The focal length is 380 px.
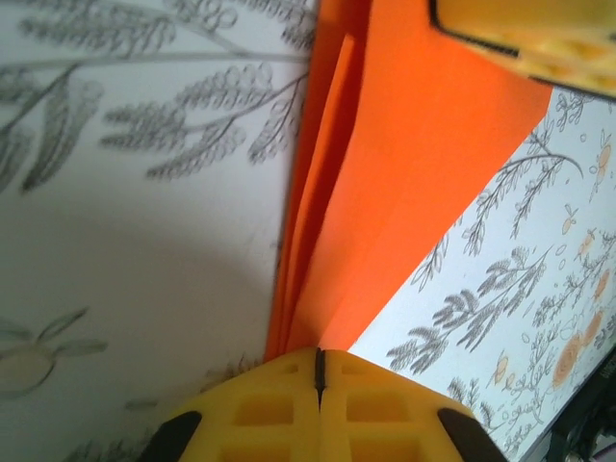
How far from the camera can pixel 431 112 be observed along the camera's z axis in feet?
0.313

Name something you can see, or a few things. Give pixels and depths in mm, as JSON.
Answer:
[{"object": "layered paper", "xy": [405, 164], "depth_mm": 94}]

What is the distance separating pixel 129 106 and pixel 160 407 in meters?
0.056

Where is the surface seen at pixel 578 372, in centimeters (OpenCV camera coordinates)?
(20.0, 10.6, 27.8)

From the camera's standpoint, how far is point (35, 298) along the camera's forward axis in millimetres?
55

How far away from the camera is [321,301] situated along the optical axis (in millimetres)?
88

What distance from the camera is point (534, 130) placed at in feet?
0.440

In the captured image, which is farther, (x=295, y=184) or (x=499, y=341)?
(x=499, y=341)

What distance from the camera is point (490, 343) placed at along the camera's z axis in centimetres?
16.1

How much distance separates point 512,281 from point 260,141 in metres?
0.134

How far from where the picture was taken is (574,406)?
11.33 inches

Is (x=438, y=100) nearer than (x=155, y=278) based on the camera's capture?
No

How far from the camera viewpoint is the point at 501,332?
166mm

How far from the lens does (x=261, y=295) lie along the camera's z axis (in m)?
0.080

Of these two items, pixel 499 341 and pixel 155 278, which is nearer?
pixel 155 278

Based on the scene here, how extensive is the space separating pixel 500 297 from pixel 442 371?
0.041 metres

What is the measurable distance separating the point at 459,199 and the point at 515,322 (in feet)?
0.299

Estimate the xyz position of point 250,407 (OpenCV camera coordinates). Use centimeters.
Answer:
(-1.2, 3.4, 7.2)
